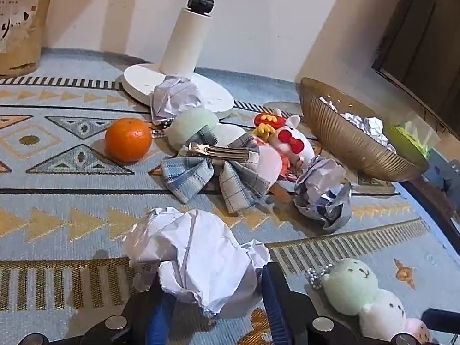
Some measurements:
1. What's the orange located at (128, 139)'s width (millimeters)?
Approximately 38 mm.
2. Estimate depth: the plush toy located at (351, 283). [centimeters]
The camera is 17.2 cm from the plush toy located at (351, 283).
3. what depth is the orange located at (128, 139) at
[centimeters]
The camera is 21.0 cm from the orange located at (128, 139).
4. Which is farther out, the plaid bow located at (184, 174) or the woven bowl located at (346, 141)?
the woven bowl
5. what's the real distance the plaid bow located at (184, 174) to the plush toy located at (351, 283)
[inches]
It's about 5.8 in.
